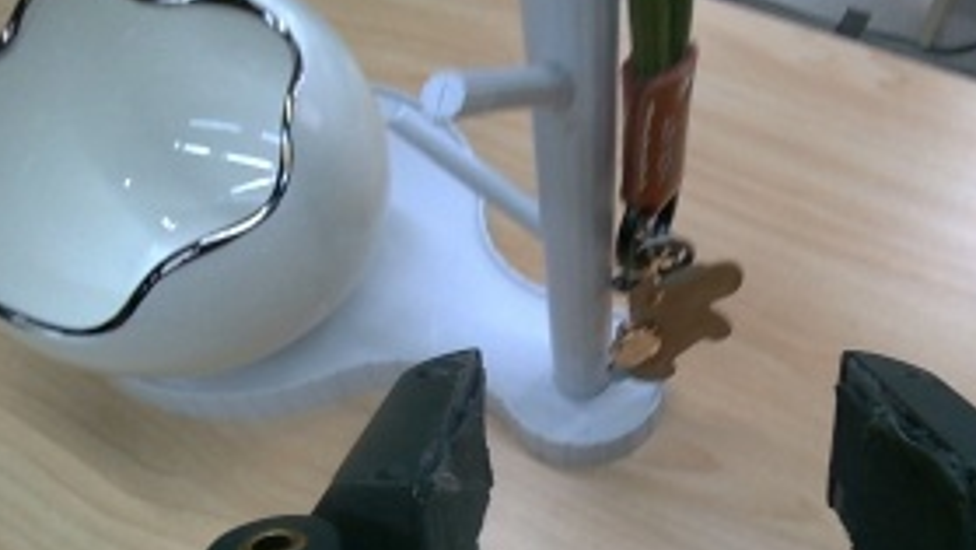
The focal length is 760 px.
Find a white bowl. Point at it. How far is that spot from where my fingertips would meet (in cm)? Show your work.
Where the fingertips would meet: at (659, 425), depth ~ 11.2 cm
White bowl: at (152, 145), depth ~ 27.3 cm
Forward = object depth - fingertip depth = 27.3 - 11.2 = 16.1 cm
Right of the fingertips ~ -17.0 cm
Down from the fingertips ~ -8.9 cm
Distance = sqrt(forward**2 + right**2 + down**2) = sqrt(16.1**2 + (-17.0)**2 + (-8.9)**2) = 25.0 cm
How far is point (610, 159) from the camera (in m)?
0.176
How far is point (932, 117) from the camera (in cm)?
35.0
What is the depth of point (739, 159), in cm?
33.6
